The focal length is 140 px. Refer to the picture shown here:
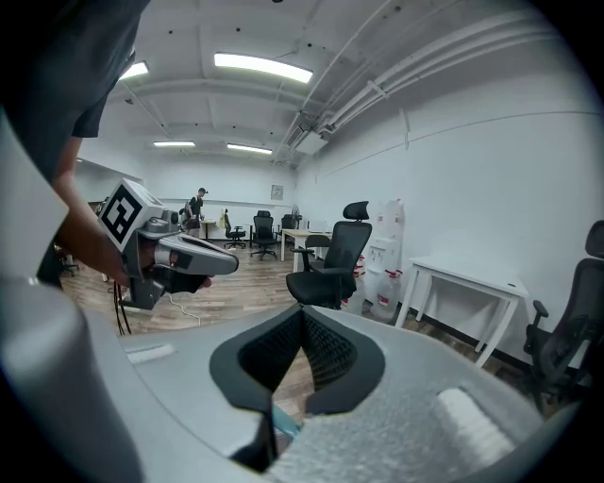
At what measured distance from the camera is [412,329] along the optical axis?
1.06 m

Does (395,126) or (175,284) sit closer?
(175,284)

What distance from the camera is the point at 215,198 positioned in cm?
419.6

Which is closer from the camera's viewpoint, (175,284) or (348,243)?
(175,284)

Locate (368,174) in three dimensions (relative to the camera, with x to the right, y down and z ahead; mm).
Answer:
(1049, -1005, 2006)

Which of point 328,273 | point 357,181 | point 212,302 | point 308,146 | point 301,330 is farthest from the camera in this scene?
point 308,146

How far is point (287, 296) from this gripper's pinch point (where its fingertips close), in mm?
1753

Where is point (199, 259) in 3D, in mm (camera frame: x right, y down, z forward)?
(-126, 27, 152)

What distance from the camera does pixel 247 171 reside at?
441.5cm

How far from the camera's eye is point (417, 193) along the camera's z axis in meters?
1.31

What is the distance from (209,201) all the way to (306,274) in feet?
14.58

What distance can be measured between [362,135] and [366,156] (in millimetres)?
450

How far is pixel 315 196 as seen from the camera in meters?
3.63

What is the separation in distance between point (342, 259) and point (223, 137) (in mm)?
4133

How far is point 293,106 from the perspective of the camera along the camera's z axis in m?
2.12

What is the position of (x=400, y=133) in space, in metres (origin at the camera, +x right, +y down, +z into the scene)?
(1.304, -1.380, 1.398)

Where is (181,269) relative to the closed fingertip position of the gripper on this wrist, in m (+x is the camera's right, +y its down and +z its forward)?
(-0.142, -0.014, 0.037)

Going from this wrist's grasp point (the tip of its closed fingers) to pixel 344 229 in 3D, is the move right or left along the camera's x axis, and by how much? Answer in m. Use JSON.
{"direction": "right", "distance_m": 0.430}

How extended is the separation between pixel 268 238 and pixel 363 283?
257.0 cm

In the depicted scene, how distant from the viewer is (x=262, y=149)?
333.2 centimetres

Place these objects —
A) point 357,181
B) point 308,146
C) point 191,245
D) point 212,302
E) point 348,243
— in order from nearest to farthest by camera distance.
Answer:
point 191,245
point 348,243
point 212,302
point 357,181
point 308,146

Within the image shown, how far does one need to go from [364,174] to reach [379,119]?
950mm

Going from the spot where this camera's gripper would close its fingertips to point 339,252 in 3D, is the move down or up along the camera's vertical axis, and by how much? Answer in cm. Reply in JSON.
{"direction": "down", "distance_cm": 8.7}

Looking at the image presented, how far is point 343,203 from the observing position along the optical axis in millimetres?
2616

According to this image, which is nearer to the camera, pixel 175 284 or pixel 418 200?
pixel 175 284

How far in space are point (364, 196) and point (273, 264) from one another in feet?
6.98

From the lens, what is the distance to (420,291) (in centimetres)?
125.8
